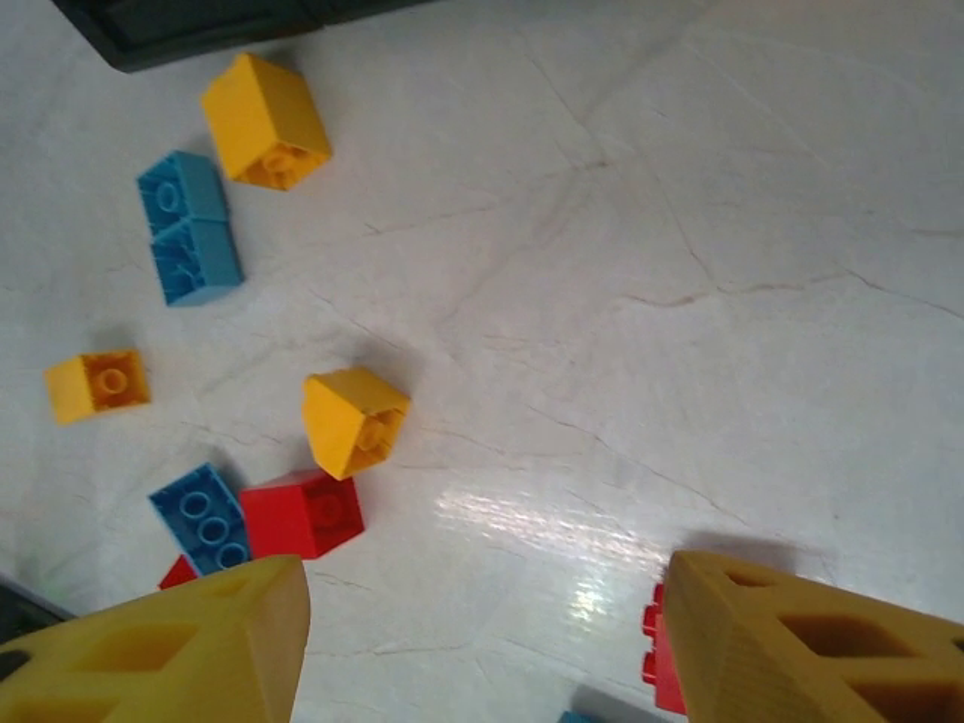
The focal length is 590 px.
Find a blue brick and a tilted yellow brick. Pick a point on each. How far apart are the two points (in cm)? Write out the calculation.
Blue brick: pixel (201, 515), depth ≈ 28.4 cm
Tilted yellow brick: pixel (354, 422), depth ≈ 22.2 cm
Difference across the image ≈ 10.1 cm
Depth difference = 28.4 − 22.2 = 6.2 cm
Total distance = √(difference across the image² + depth difference²) = √(10.1² + 6.2²) = 11.9 cm
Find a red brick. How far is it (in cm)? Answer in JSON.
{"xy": [302, 515], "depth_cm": 24.1}
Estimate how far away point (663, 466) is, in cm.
20.2
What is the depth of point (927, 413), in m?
0.166
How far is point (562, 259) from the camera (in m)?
0.211
